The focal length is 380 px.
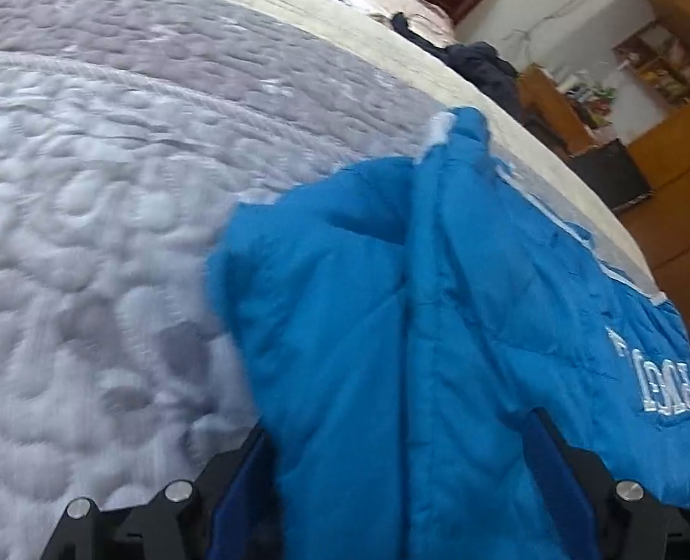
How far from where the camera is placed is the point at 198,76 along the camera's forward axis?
193 millimetres

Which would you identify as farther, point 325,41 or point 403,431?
point 325,41

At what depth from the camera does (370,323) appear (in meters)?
0.110

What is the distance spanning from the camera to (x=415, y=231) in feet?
0.418

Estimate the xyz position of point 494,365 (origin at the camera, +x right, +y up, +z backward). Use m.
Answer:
(0.048, -0.027, -0.115)

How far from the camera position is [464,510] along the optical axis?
9.0cm

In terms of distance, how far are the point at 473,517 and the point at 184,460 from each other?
9.1 centimetres

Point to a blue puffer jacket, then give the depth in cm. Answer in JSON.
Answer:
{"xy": [404, 316], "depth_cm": 11.4}

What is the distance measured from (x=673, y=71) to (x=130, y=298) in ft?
10.893

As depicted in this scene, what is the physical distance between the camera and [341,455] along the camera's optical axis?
91 millimetres

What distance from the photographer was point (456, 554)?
3.31 inches

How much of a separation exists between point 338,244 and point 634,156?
7.423 ft

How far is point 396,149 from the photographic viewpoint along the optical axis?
266mm

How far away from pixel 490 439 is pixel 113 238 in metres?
0.151

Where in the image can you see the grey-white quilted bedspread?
(61, 221)

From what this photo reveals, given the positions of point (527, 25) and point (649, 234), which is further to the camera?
point (527, 25)

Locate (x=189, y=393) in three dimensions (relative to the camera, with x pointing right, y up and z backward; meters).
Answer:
(-0.054, -0.036, -0.119)

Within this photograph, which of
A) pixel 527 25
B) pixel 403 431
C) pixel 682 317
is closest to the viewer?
pixel 403 431

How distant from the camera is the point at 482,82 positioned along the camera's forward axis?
1.940ft
